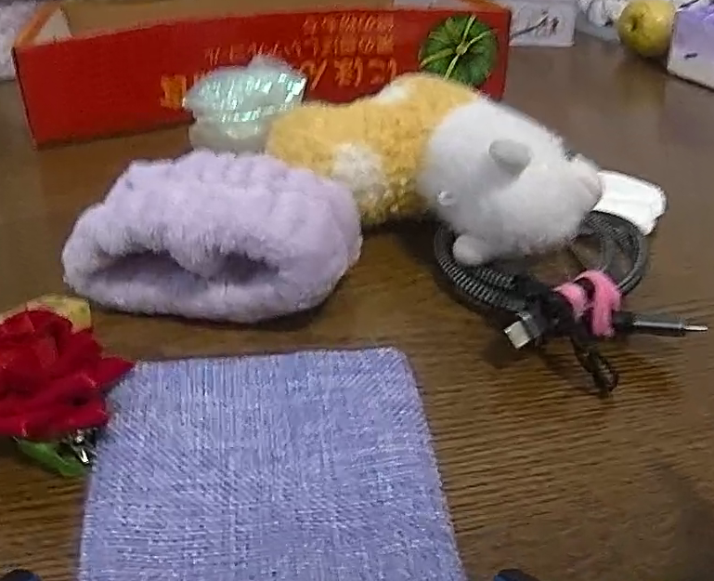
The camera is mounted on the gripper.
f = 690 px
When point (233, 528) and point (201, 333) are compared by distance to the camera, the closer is point (233, 528).
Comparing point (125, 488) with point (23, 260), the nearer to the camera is point (125, 488).
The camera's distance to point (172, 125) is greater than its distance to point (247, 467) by 9.7 in.
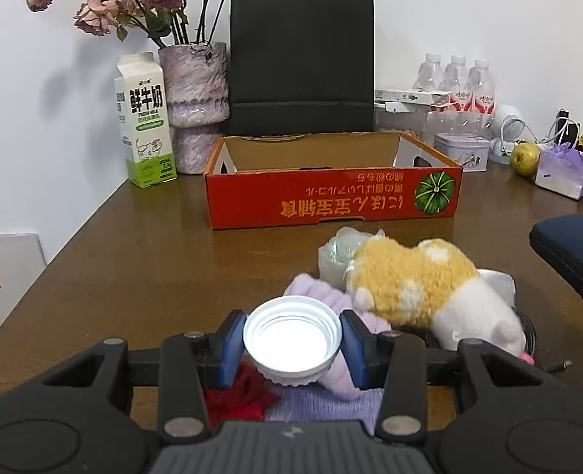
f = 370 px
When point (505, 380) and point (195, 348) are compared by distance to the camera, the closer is point (505, 380).
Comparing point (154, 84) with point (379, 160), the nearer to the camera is point (154, 84).
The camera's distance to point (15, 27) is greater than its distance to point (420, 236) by 6.2 in.
